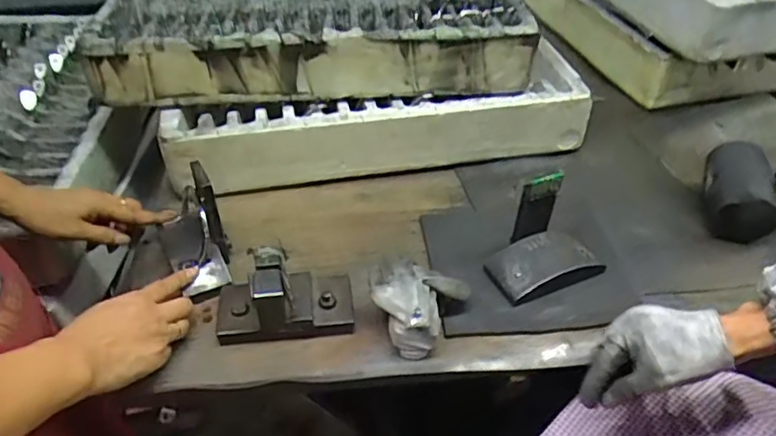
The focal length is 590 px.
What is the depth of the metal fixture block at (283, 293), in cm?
56.3
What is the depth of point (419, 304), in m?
0.536
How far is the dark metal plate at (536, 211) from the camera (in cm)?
61.2
